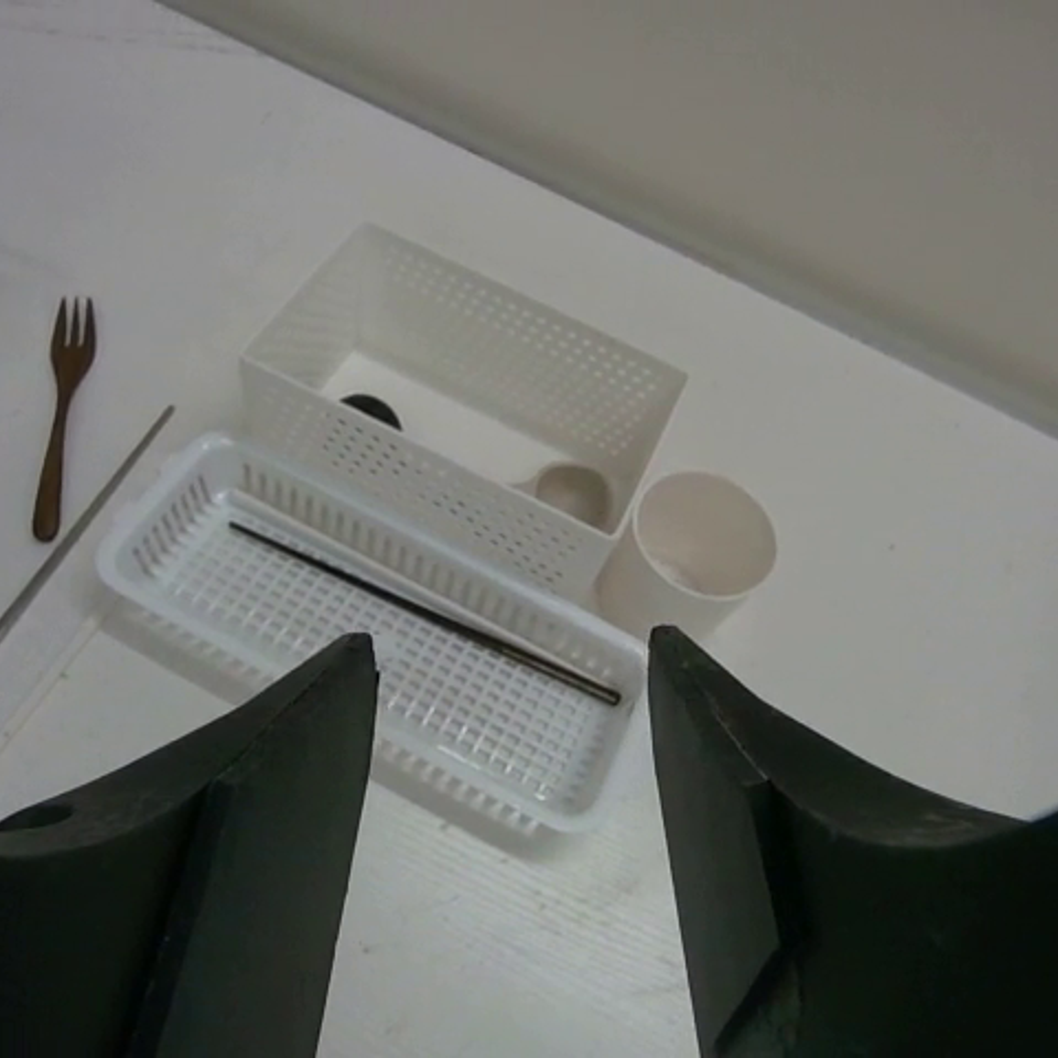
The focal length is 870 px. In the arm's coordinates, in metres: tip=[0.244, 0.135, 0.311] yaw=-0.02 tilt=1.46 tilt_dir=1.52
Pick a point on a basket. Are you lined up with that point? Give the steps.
Basket: pixel (501, 386)
Where the gripper would land, going straight down: (404, 931)
Offset right in the picture ≈ 0.033 m
Offset up in the picture ≈ 0.302 m
Picture right, in the arm's axes = (cos(yaw), sin(yaw)) = (cos(-0.02), sin(-0.02)) = (1.000, -0.020)
Picture up, in the arm's axes = (-sin(yaw), cos(yaw)) = (0.020, 1.000)
Move = offset right × picture right + offset up × picture up = 0.033 × (1.000, -0.020) + 0.302 × (0.020, 1.000) = (0.039, 0.301) m
Goal = tip + move = (0.244, 0.135) + (0.039, 0.301) = (0.283, 0.436) m
Length of the move = √(0.039² + 0.301²) = 0.304 m
Lined up (within 0.02 m)? 0.304 ≥ 0.02, so no
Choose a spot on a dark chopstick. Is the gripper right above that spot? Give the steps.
Dark chopstick: pixel (446, 622)
Where the gripper would land, going straight down: (404, 931)
Offset right in the picture ≈ 0.010 m
Offset up in the picture ≈ 0.149 m
Picture right, in the arm's axes = (cos(yaw), sin(yaw)) = (cos(-0.02), sin(-0.02)) = (1.000, -0.020)
Picture up, in the arm's axes = (-sin(yaw), cos(yaw)) = (0.020, 1.000)
Move = offset right × picture right + offset up × picture up = 0.010 × (1.000, -0.020) + 0.149 × (0.020, 1.000) = (0.013, 0.149) m
Goal = tip + move = (0.244, 0.135) + (0.013, 0.149) = (0.257, 0.284) m
Length of the move = √(0.013² + 0.149²) = 0.150 m
Lined up (within 0.02 m)? 0.150 ≥ 0.02, so no
